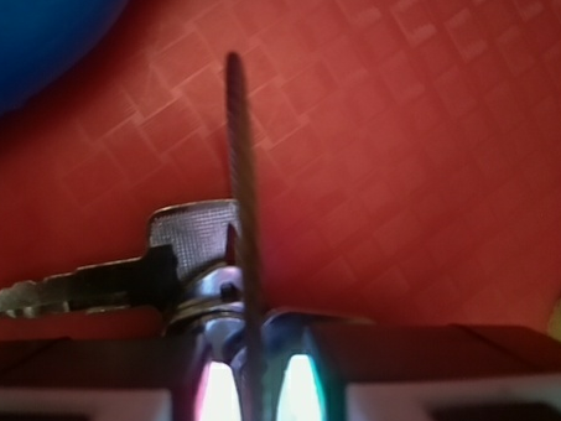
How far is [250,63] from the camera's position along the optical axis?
0.087 meters

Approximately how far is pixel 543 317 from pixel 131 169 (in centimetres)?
11.1

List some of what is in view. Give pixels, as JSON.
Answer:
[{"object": "thin metal ring", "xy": [223, 280]}]

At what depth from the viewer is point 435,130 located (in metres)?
0.098

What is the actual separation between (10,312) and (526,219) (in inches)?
4.87

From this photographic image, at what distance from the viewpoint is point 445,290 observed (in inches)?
4.05

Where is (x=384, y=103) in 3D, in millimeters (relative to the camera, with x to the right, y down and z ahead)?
(24, -24, 95)

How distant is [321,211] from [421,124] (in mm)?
31

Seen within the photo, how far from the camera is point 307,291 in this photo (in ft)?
0.310

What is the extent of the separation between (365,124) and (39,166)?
71mm

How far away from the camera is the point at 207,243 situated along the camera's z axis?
0.084m

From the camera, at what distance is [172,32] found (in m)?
0.083

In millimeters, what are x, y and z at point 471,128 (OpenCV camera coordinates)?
(46, -20, 100)

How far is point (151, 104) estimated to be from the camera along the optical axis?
0.083 meters

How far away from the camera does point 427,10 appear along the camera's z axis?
9.5 cm
